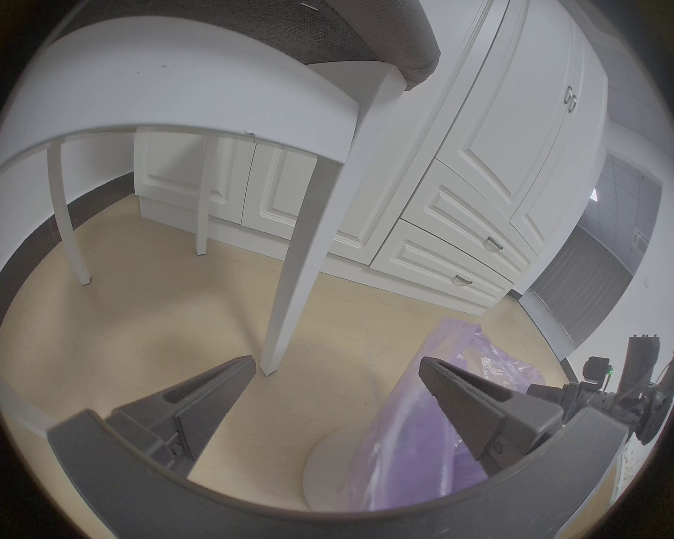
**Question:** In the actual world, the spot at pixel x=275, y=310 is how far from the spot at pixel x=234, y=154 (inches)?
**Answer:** around 15.5in

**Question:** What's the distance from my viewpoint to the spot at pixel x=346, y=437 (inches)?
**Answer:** around 10.0in

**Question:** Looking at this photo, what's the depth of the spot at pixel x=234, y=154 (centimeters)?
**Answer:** around 34.9cm

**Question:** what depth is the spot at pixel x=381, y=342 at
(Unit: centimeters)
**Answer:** around 46.6cm

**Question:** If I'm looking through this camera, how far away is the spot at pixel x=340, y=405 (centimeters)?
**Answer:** around 30.0cm

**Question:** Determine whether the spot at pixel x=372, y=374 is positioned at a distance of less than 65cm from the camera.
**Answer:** yes

